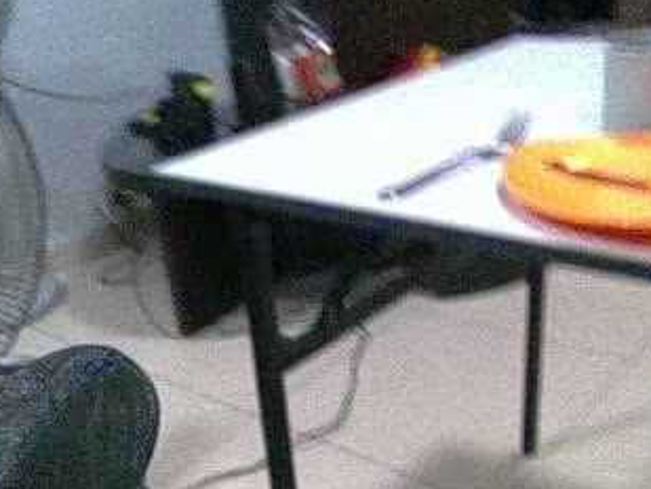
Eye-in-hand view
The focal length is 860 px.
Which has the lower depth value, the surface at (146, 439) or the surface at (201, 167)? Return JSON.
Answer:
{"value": "surface at (146, 439)"}
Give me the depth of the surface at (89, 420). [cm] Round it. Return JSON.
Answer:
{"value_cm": 8}
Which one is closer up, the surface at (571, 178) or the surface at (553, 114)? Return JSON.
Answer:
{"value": "surface at (571, 178)"}
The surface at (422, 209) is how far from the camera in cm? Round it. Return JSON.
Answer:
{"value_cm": 63}
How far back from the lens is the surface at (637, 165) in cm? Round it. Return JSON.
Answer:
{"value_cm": 65}
